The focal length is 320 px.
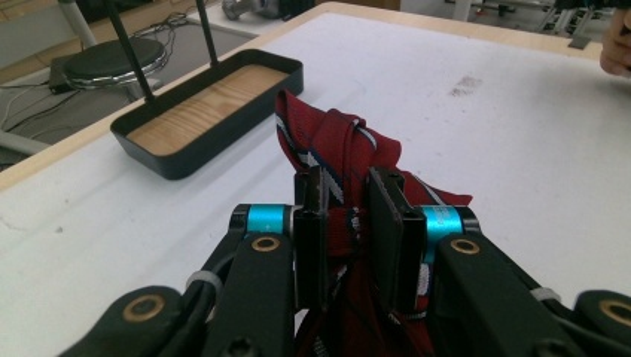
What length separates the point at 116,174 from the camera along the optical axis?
30.2 centimetres

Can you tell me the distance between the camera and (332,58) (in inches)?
17.62

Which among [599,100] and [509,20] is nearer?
[599,100]

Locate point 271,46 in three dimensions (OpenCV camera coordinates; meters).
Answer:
(-0.067, -0.199, 0.486)

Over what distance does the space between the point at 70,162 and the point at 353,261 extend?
0.338 metres

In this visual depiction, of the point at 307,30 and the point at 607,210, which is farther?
the point at 307,30

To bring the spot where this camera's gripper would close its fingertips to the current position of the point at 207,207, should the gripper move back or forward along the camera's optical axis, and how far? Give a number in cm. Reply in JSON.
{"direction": "forward", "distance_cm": 15.3}

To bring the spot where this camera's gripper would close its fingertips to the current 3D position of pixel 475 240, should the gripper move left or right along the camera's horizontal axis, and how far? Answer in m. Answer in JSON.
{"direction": "right", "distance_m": 0.026}

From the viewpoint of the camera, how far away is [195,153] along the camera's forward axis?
290 mm

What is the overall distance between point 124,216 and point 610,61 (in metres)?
0.488

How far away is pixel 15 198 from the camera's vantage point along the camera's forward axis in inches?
11.33

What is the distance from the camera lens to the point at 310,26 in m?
0.538

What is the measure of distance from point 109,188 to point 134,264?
0.096 m

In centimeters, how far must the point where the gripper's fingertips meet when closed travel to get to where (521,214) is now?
19.7

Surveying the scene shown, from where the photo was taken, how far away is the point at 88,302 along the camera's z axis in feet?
0.699

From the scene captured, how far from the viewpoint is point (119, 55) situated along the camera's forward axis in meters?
1.036

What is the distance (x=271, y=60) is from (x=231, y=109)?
0.095m

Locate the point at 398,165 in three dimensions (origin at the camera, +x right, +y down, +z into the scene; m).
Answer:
(0.073, -0.011, 0.289)

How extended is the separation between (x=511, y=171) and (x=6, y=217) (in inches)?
16.93

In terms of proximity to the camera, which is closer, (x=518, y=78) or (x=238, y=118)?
(x=238, y=118)

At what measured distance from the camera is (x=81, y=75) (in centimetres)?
96.4

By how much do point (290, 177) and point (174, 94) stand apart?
0.179 metres

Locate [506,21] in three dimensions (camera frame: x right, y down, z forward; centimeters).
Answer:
(121.3, -99.8, 203.4)

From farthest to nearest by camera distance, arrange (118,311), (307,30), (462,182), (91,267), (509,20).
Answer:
(509,20) > (307,30) > (462,182) > (91,267) > (118,311)

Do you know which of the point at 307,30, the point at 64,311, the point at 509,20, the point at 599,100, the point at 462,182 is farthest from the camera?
the point at 509,20

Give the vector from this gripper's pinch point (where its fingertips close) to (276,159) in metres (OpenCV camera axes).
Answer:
(-0.047, -0.025, 0.190)

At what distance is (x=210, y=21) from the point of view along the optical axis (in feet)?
7.460
